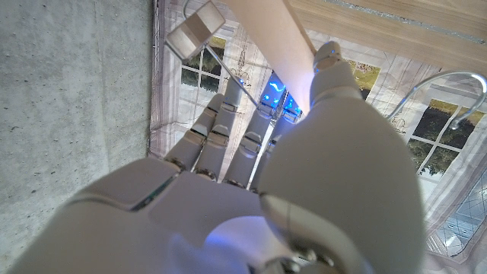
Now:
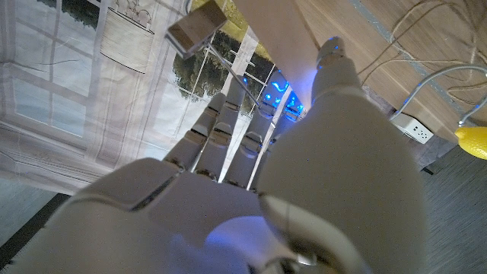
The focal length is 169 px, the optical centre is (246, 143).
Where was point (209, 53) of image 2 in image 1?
hidden
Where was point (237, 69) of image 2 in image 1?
hidden
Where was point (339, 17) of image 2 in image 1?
[413, 35]
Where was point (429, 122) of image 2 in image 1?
out of view
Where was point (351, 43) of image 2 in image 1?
[434, 49]
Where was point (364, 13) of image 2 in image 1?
[438, 30]
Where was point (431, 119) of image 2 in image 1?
out of view
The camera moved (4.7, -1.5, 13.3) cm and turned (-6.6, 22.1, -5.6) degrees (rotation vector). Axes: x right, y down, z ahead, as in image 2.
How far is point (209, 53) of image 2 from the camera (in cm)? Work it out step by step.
Same point in image 1: hidden, so can't triangulate
Depth by eye ≈ 49.0 cm
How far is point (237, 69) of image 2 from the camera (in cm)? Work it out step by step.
Same point in image 1: hidden, so can't triangulate
Depth by eye ≈ 51.7 cm
